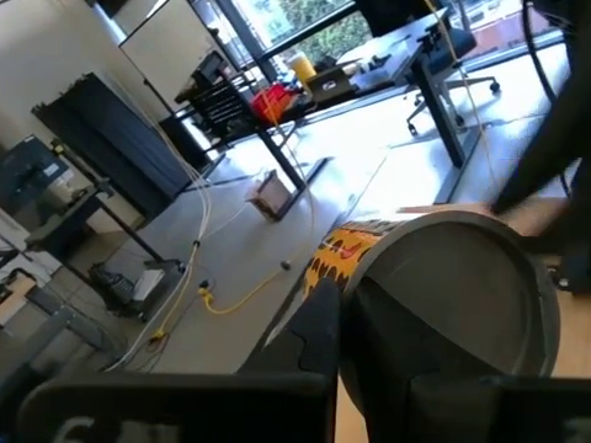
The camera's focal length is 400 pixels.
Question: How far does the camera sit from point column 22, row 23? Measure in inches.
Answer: 153

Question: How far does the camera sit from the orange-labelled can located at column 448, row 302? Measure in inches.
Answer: 5

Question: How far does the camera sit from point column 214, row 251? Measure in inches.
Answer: 133

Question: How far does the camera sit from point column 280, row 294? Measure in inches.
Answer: 94

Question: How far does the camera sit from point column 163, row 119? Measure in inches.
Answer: 181

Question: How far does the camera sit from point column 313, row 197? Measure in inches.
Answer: 123

